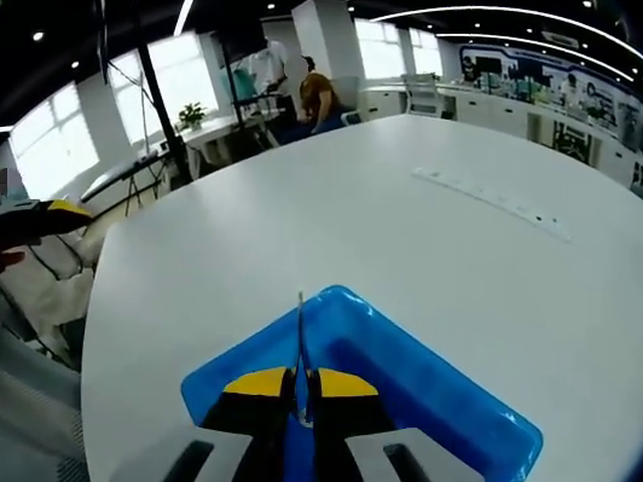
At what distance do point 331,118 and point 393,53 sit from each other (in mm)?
4016

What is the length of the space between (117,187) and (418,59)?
21.931 feet

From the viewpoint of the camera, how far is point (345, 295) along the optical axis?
0.518ft

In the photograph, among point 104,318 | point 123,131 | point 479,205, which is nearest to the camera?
point 104,318

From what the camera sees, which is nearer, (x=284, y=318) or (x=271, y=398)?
(x=271, y=398)

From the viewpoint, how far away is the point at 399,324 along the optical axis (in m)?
0.194

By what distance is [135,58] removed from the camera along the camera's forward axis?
2.276 meters

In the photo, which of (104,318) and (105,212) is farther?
(105,212)

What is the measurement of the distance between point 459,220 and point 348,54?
13.111 feet

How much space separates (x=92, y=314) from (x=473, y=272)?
1.565 feet

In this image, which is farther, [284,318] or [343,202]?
[343,202]

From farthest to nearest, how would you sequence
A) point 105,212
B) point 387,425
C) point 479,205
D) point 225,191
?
point 105,212, point 225,191, point 479,205, point 387,425

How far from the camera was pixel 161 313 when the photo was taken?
0.234 m

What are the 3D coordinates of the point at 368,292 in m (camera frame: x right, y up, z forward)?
(0.043, -0.047, 0.227)

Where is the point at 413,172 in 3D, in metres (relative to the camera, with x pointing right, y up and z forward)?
(0.170, 0.125, 0.434)

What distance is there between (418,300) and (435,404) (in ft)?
0.340

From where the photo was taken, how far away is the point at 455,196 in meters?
0.346

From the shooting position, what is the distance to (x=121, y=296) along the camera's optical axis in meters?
0.265

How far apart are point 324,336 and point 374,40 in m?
5.512

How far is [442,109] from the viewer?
219.6 centimetres

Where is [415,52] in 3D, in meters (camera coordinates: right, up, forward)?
(2.276, 4.341, 4.431)

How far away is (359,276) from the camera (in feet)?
0.807

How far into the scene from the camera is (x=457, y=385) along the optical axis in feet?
0.333
